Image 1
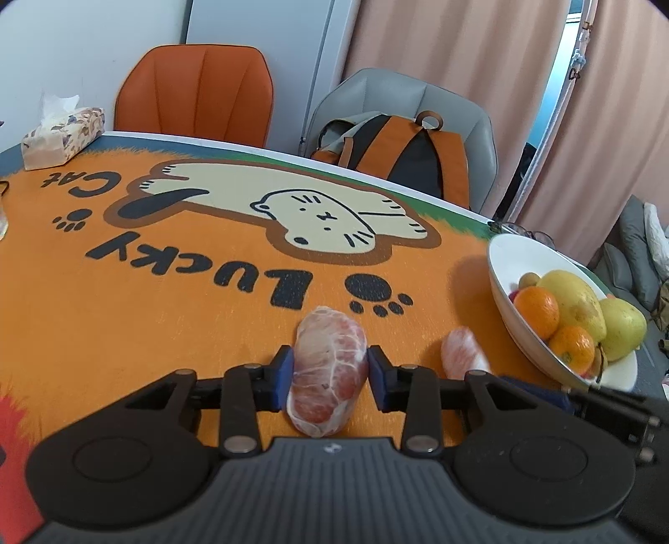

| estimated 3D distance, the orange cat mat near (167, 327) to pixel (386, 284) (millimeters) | 163 |
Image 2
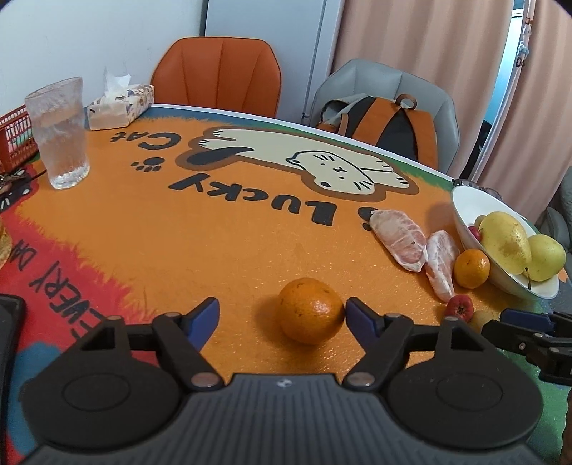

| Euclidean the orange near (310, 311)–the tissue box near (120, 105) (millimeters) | 450 |
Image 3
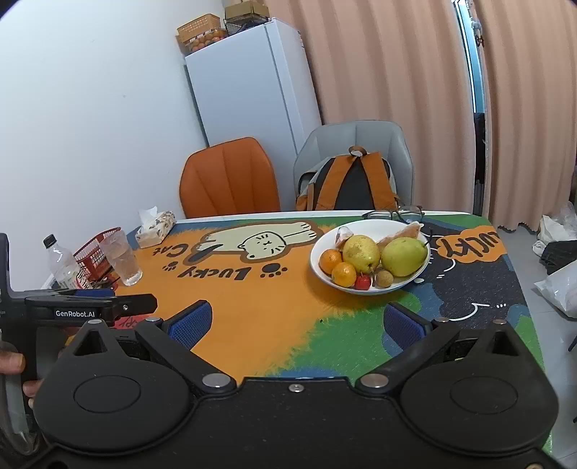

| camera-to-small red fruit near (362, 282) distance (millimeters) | 398 |
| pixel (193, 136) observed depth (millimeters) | 1272 |
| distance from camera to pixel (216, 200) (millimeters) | 1278 |
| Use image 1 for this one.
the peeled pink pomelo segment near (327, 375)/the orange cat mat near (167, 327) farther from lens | orange cat mat |
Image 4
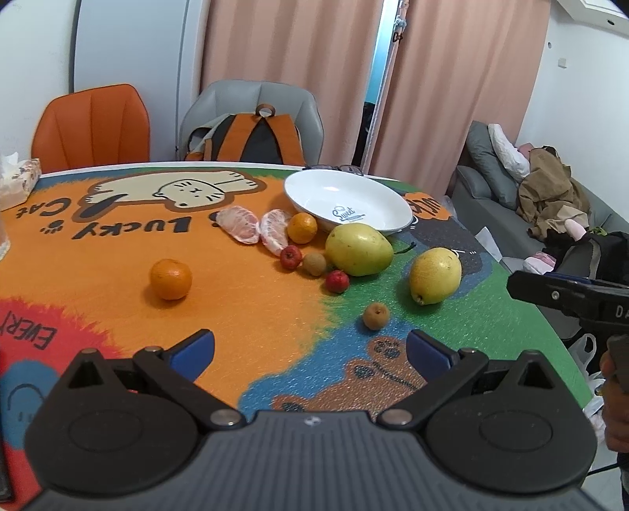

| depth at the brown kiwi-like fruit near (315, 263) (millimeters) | 326 |
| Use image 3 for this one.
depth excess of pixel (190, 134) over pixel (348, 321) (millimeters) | 883 |
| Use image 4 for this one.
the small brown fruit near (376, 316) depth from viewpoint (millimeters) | 273 |
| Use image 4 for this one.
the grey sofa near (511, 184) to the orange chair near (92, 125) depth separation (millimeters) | 966 |
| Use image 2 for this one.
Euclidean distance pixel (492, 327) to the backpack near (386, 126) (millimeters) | 637 |
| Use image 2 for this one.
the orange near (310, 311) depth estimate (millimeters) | 145 |
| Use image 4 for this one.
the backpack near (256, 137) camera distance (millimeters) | 801 |
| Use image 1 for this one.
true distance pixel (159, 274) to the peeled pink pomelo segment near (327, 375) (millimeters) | 142 |
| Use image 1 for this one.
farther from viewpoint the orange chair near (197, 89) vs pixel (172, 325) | orange chair near (197, 89) |
